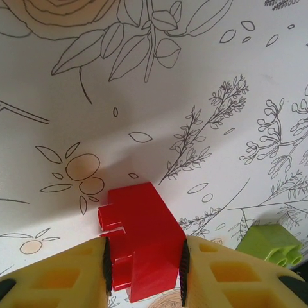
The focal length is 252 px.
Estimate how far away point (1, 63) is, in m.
0.067
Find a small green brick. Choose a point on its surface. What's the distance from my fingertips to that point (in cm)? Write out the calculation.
Where the fingertips would meet: pixel (145, 249), depth ≈ 9.3 cm
Small green brick: pixel (269, 244), depth ≈ 15.1 cm
Ahead = object depth - fingertip depth = 15.1 - 9.3 = 5.8 cm
Right of the fingertips ≈ 7.6 cm
Down from the fingertips ≈ 2.0 cm
Total distance = √(ahead² + right² + down²) = √(5.8² + 7.6² + 2.0²) = 9.8 cm
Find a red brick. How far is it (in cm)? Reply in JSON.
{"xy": [140, 221], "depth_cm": 8.9}
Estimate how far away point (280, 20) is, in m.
0.093
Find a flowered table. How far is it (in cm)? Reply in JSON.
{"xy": [31, 84], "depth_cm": 7.3}
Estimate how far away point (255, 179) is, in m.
0.138
